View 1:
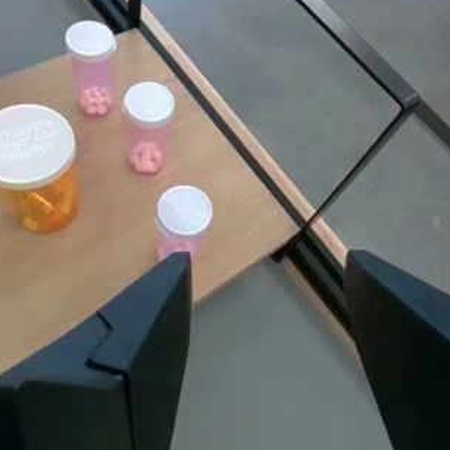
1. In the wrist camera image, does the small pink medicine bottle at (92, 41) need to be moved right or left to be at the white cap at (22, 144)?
left
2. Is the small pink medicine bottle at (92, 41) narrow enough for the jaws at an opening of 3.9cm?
yes
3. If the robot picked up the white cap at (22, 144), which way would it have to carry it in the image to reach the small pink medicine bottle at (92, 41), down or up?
up
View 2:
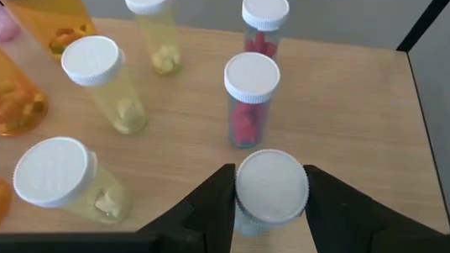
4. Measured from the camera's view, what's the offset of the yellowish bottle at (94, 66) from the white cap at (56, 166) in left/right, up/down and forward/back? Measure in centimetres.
right: 0.1cm, up: 4.3cm and forward: 2.4cm
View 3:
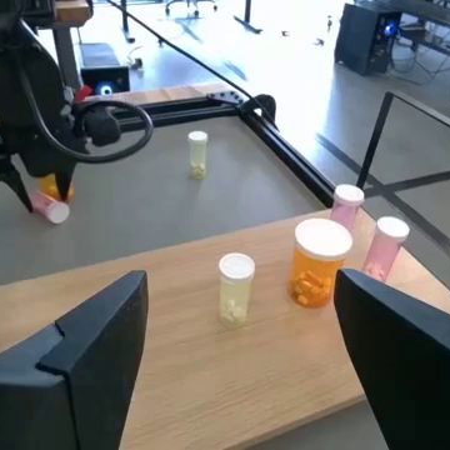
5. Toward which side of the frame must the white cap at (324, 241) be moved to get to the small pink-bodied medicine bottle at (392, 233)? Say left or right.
right
